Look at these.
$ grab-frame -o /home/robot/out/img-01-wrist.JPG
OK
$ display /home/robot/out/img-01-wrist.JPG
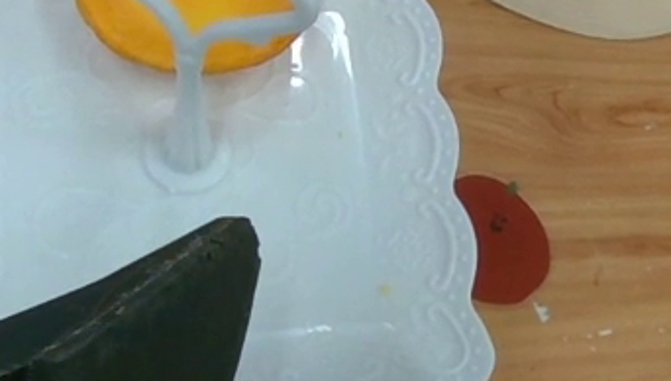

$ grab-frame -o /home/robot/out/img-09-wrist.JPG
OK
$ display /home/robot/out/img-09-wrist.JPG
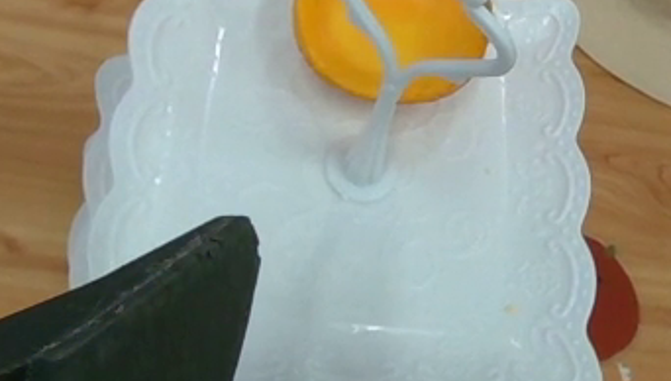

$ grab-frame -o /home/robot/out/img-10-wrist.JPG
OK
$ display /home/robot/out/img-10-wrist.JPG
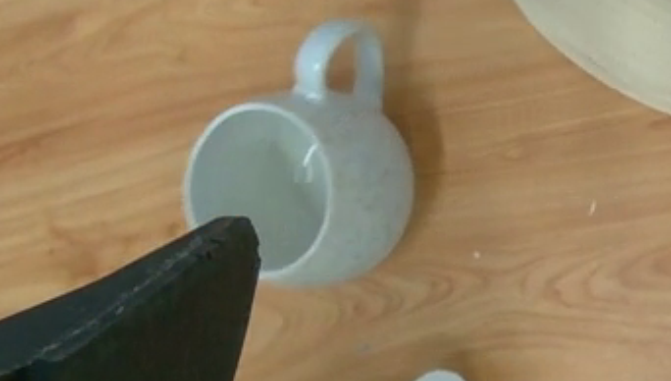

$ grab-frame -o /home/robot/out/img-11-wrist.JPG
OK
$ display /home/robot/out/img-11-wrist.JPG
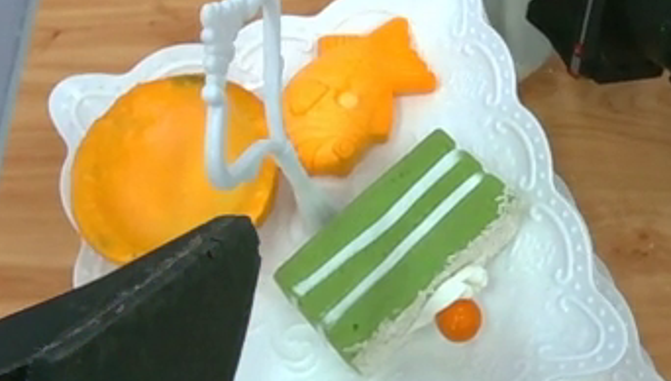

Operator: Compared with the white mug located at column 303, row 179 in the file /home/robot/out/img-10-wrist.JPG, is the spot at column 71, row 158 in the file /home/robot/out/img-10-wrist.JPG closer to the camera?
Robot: No.
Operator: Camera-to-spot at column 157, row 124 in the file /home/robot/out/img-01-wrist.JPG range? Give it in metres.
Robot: 0.236
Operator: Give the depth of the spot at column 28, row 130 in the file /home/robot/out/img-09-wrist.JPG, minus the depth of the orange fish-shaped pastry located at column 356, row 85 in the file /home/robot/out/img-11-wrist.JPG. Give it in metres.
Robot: 0.271
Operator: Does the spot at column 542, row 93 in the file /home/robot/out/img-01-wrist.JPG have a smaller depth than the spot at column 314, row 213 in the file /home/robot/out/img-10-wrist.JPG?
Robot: No.
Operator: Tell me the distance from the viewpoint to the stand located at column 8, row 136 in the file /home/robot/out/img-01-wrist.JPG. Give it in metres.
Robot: 0.227
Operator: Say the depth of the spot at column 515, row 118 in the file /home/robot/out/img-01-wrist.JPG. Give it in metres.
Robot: 0.547
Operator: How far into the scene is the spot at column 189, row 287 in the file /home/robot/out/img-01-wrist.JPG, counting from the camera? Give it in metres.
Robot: 0.125
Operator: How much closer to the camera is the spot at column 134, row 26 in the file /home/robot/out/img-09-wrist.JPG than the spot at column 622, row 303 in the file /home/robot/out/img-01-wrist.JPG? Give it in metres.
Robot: 0.241
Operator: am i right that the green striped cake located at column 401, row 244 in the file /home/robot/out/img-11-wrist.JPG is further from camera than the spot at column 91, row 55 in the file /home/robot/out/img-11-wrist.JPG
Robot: No.
